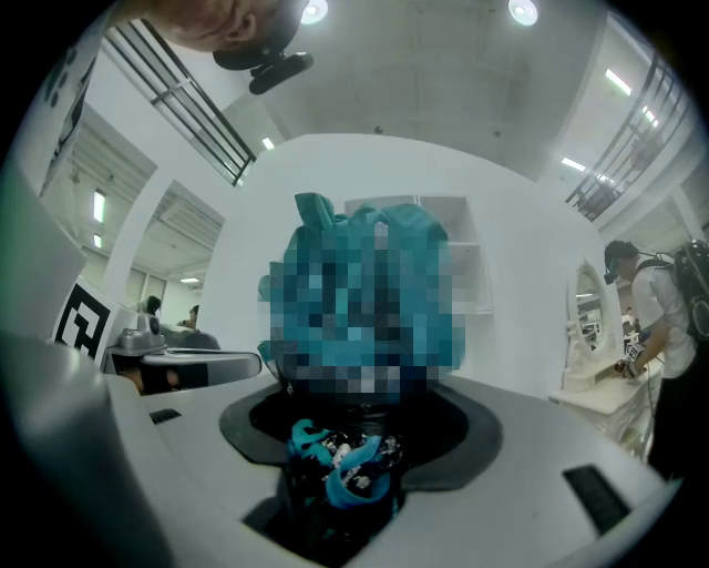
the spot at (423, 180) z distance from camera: 112.0 centimeters
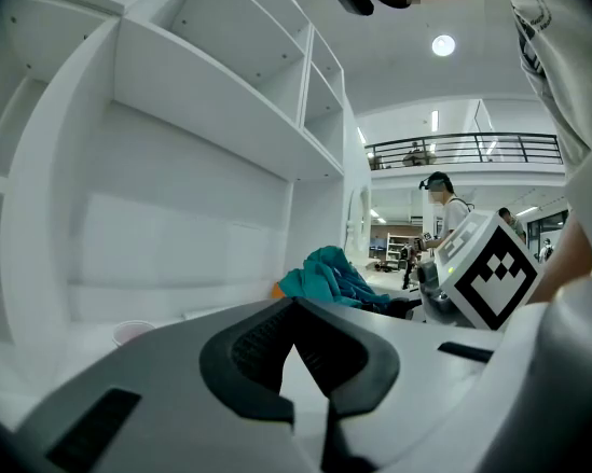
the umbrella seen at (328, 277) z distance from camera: 13.7 centimeters
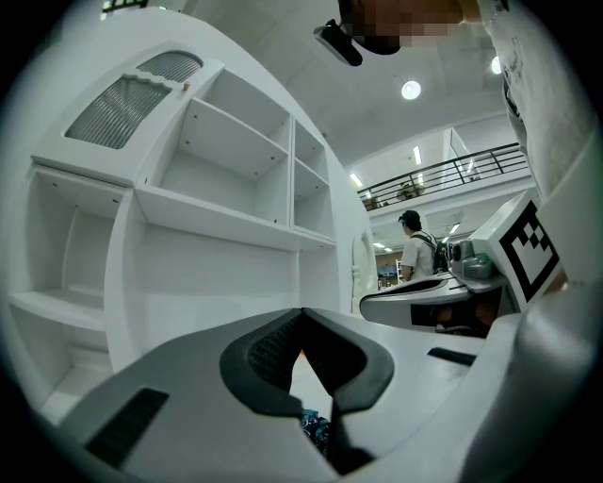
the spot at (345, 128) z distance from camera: 386.2 centimeters
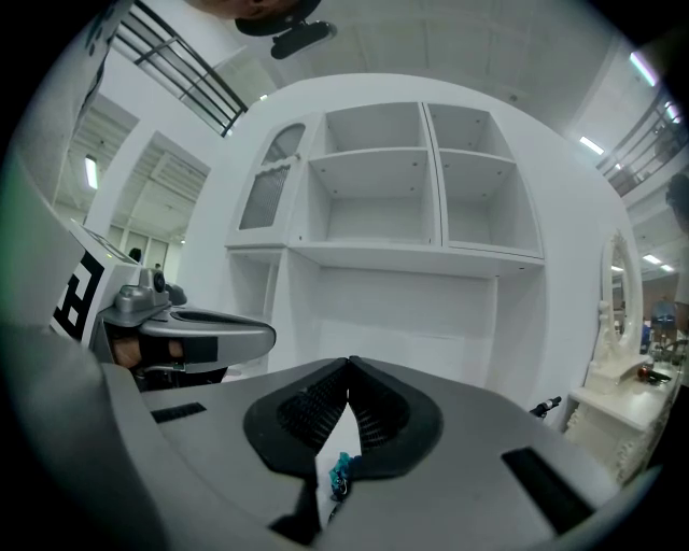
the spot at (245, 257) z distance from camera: 60.2 centimeters
